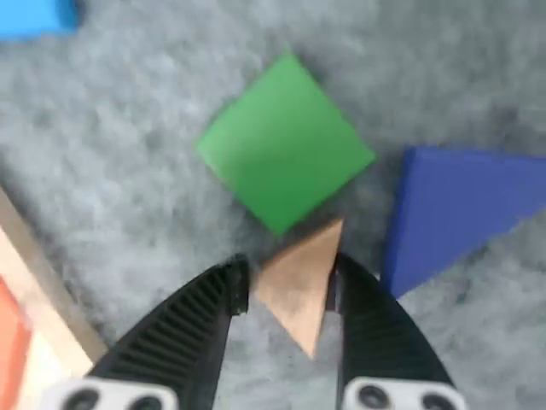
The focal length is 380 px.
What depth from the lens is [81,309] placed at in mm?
130

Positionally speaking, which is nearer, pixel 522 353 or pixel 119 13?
pixel 119 13

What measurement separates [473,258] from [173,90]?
10.0 centimetres

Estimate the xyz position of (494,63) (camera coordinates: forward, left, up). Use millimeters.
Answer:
(100, -55, 37)

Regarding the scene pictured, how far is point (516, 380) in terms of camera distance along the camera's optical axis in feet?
0.416

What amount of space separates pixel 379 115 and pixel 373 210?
0.027 metres

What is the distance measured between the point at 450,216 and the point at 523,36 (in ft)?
0.163

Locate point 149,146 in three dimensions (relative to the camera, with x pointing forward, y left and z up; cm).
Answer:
(11.2, 3.8, 1.7)

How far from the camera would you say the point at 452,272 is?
118 millimetres

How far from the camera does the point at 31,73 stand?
0.109m

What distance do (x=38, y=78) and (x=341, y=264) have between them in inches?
4.00

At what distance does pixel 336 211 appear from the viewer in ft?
0.375

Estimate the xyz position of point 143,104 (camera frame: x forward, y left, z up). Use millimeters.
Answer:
(109, 39, 28)

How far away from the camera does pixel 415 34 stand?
0.100 metres

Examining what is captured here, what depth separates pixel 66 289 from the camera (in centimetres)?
12.7

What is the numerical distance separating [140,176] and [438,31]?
91 millimetres

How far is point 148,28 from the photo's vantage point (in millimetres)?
103

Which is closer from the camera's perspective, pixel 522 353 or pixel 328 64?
pixel 328 64

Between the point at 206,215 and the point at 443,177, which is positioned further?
the point at 206,215

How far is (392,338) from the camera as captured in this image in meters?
0.089
